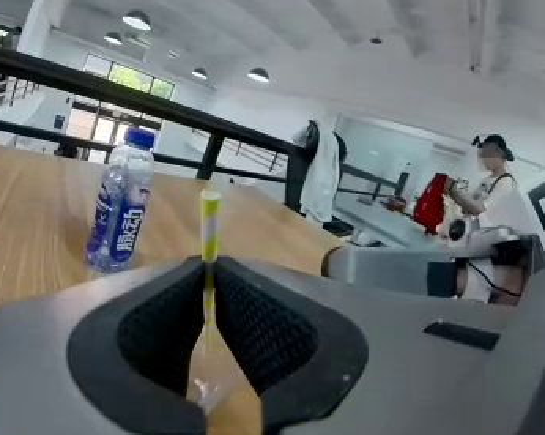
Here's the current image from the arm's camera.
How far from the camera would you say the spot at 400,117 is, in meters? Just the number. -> 4.91
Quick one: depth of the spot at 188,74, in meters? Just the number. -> 5.57
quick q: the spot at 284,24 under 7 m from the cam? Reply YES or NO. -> YES
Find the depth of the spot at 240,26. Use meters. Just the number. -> 4.37
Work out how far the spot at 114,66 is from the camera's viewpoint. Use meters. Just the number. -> 4.47
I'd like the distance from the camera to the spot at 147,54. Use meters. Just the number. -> 4.71
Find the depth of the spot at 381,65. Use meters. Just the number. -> 4.66
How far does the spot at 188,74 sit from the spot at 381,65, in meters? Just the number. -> 5.08
